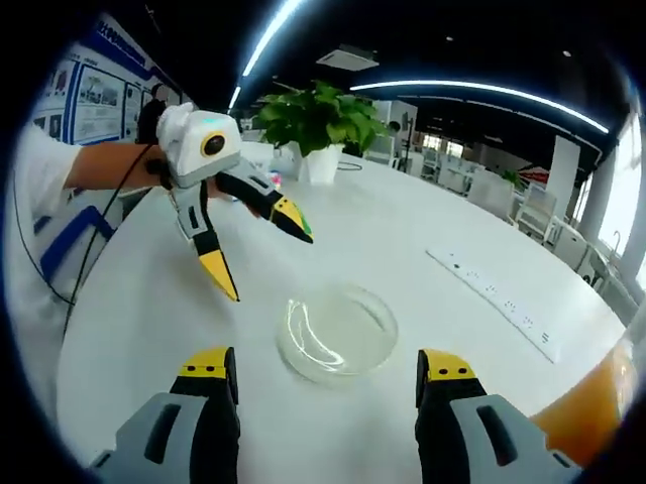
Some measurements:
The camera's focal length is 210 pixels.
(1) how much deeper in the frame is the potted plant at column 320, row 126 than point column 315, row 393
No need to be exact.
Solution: Along the depth axis, the potted plant at column 320, row 126 lies beyond point column 315, row 393 by 33 centimetres.
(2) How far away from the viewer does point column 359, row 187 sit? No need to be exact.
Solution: Point column 359, row 187 sits 67 centimetres from the camera.
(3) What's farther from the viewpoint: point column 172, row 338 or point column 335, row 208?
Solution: Looking at point column 172, row 338 and point column 335, row 208, the one further back is point column 335, row 208.
